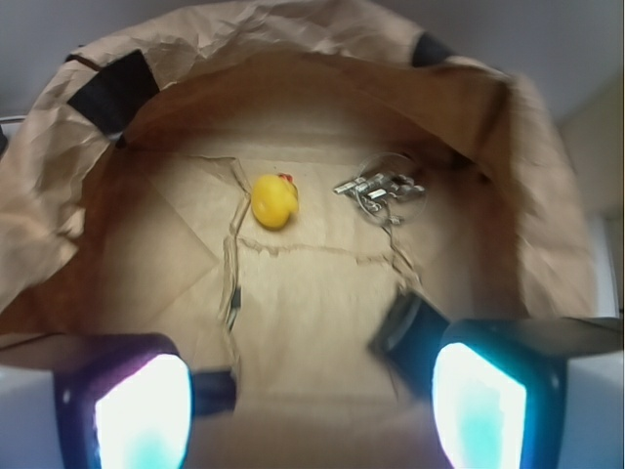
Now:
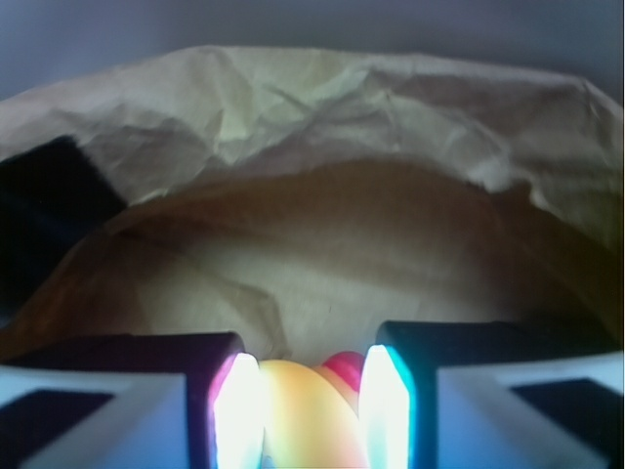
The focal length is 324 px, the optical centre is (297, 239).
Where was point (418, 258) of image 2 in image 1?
[319, 124]
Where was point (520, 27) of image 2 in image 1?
out of view
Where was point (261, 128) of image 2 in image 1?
[216, 38]
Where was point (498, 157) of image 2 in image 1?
[326, 38]
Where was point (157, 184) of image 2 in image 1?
[172, 74]
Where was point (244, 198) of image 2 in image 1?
[208, 107]
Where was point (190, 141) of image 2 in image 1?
[187, 48]
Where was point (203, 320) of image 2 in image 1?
[198, 188]
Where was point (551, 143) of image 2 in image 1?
[342, 24]
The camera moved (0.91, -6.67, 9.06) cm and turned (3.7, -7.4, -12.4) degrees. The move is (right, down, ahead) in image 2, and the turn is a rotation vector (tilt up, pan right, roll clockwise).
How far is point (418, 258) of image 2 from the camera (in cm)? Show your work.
Same point in image 1: (319, 124)
Lens distortion: small
Corrected for the turn = (319, 124) rotated by (-3.7, 7.4, 12.4) degrees = (383, 157)
Shift in y = 157 - 258 = -101 px
Pixels from centre = 157 - 239 = -82 px
Depth = (focal length × move down - pixels from centre × move ahead) / shift = (324 × (-6.67) - (-82) × 9.06) / (-101) = (-2161.08 - (-742.92)) / (-101) = -1418.16 / (-101) = 14.0 cm
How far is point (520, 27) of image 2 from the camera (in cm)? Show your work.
Same point in image 1: out of view, so can't triangulate
Depth ≈ 14.3 cm
